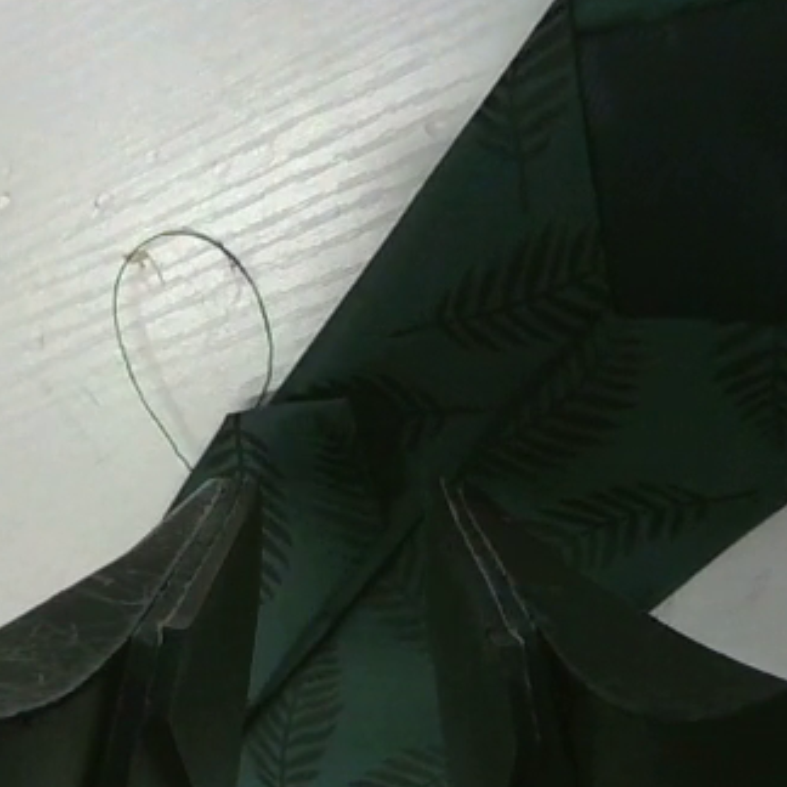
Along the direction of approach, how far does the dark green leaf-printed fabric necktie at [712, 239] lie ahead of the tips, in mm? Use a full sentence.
The dark green leaf-printed fabric necktie at [712, 239] lies ahead of the gripper tips, along the gripper axis, by 10 mm.

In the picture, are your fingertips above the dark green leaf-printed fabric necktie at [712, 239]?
No.

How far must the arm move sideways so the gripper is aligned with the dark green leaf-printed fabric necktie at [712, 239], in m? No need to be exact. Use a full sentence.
Relative to the jaws, the side-to-side position of the dark green leaf-printed fabric necktie at [712, 239] is 0.05 m right.

